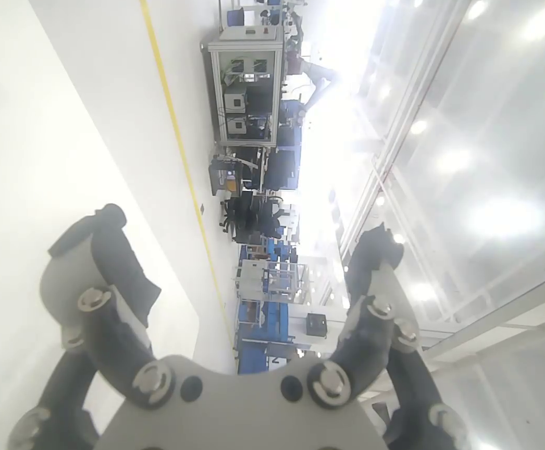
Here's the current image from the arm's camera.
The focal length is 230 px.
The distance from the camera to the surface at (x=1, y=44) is 0.2 meters.
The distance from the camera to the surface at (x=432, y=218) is 5.0 meters.
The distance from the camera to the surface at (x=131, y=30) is 1.3 meters.
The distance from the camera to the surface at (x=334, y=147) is 6.5 meters.
